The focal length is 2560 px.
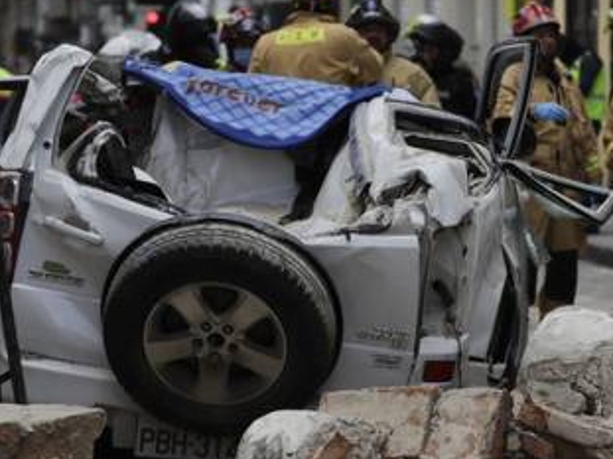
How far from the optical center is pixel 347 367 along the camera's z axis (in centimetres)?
856

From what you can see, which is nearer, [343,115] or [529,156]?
[343,115]

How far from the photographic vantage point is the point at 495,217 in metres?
9.16

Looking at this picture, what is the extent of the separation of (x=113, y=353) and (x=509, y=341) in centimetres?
156

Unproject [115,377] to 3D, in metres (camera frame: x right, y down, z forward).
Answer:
(-0.64, 0.49, 8.61)

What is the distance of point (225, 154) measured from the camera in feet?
32.1

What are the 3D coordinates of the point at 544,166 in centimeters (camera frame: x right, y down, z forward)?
(110, -29, 1182)

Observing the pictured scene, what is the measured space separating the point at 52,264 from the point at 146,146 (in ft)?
3.78

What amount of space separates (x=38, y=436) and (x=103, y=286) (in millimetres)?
1324

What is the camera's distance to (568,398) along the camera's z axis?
7738 mm

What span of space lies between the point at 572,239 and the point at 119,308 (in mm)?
3893

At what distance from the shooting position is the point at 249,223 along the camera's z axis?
27.7 feet

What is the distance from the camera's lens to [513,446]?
7555 millimetres

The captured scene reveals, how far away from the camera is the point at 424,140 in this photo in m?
9.60

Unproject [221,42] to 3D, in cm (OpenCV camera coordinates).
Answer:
(-45, -98, 1348)

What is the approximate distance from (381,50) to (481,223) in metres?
3.77

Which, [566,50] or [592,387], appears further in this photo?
[566,50]

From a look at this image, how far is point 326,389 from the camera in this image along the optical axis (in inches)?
335

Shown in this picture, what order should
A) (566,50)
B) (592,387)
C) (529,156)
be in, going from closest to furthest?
(592,387)
(529,156)
(566,50)

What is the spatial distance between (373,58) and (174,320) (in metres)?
3.29

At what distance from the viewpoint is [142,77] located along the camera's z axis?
9.68 metres

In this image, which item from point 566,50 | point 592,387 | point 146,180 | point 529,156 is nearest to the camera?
point 592,387

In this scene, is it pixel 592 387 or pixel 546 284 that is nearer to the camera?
pixel 592 387
